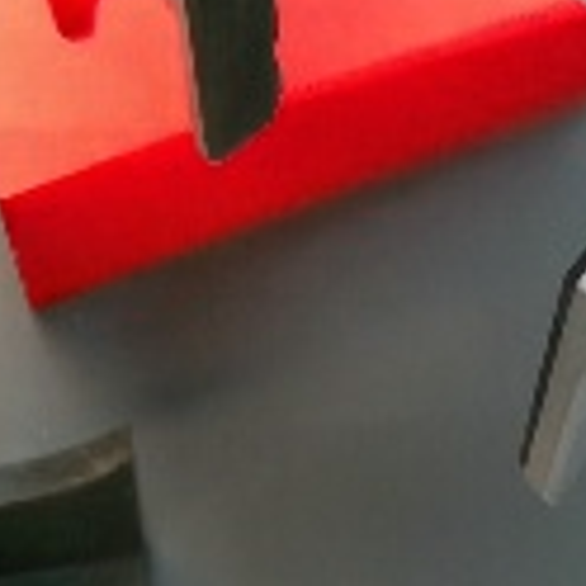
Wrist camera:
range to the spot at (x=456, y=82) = 25 centimetres
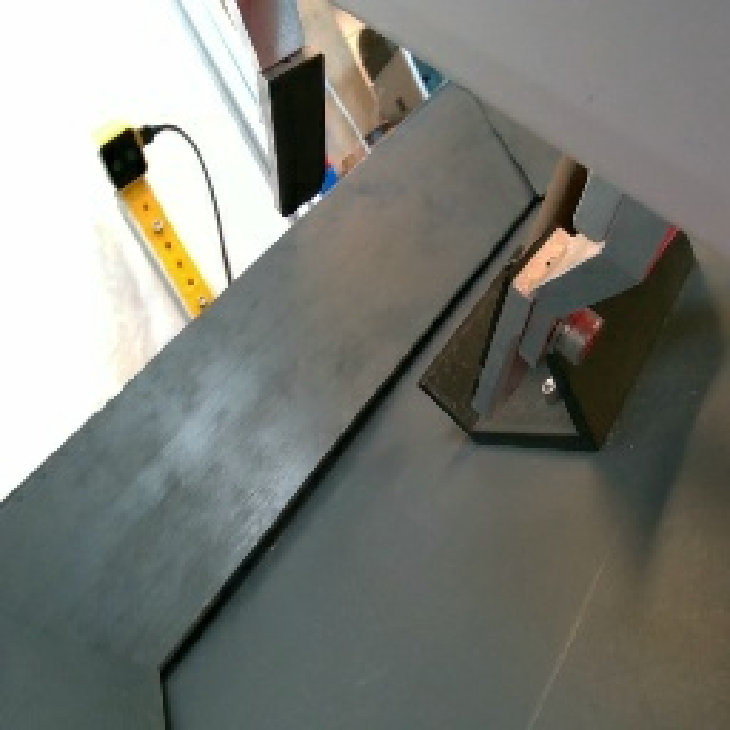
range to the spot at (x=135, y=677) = 30 centimetres
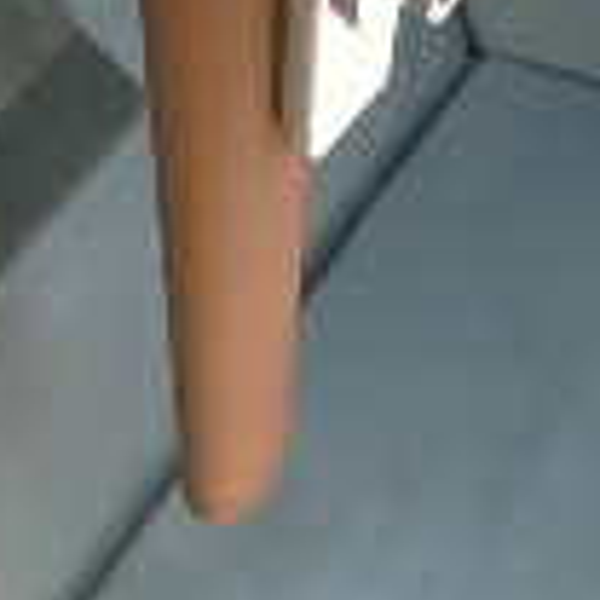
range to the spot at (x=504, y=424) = 44 centimetres
